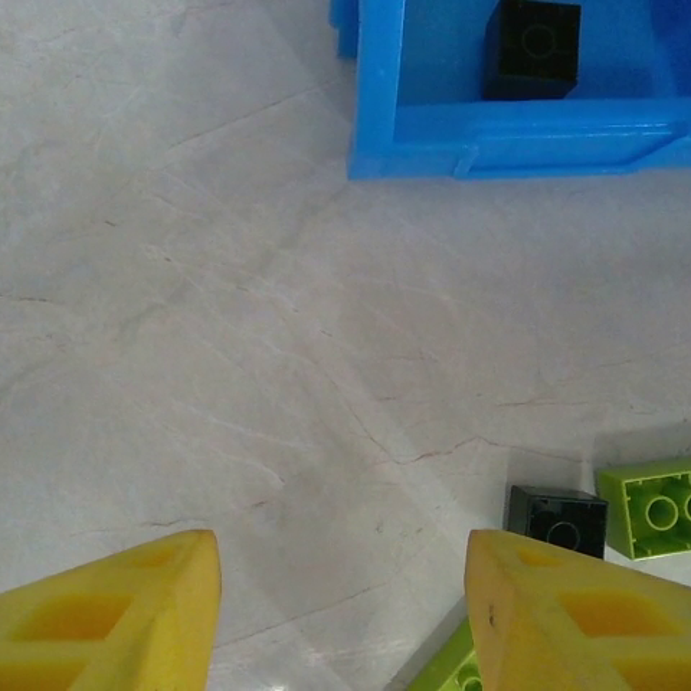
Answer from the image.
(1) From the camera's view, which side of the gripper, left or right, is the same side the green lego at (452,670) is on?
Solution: right
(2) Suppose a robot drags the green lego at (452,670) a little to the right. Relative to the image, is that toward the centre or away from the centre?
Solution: away from the centre
